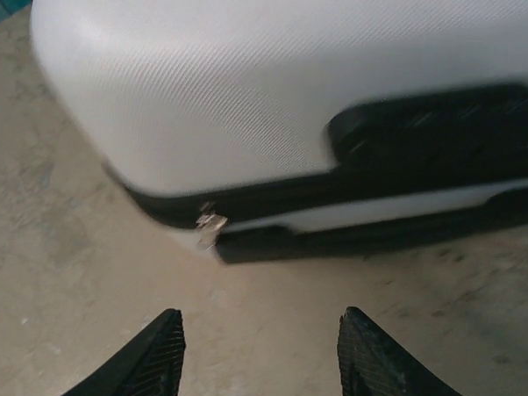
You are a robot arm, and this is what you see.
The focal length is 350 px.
- Teleop check: in the wrist view, should I jog up or down to line up with the black recessed handle at (439, 127), and how far? Roughly is fine.
- up by 0.04 m
- How far ahead along the tool axis is the black recessed handle at (439, 127) from the TCP? Roughly is fine.
- approximately 0.06 m
- The black recessed handle at (439, 127) — left of the gripper or not? (yes/no)
- no
